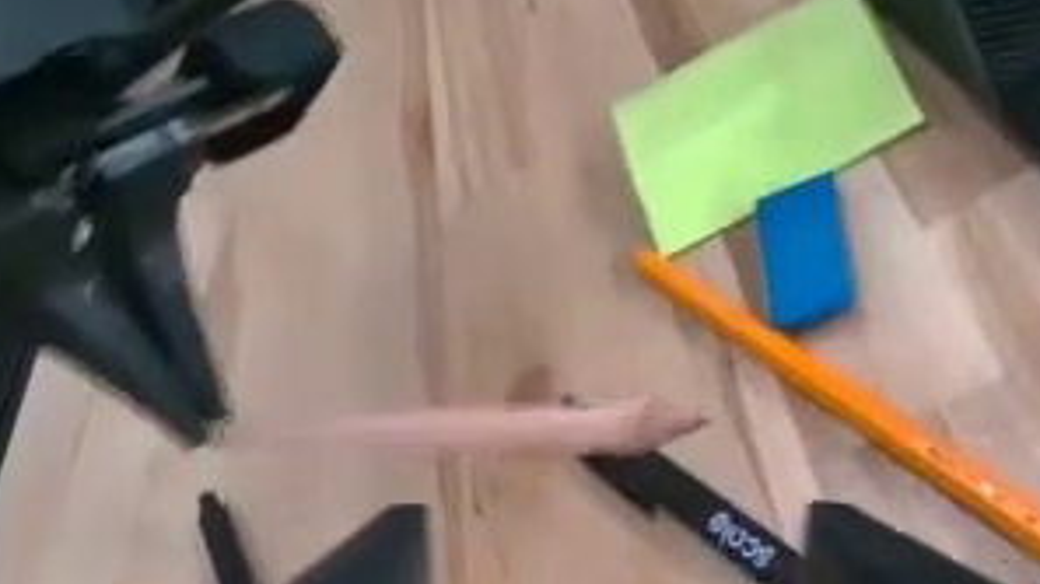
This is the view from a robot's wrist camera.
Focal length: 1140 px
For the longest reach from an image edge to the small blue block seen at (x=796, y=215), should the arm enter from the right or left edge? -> left
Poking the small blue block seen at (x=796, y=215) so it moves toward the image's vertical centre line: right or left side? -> right
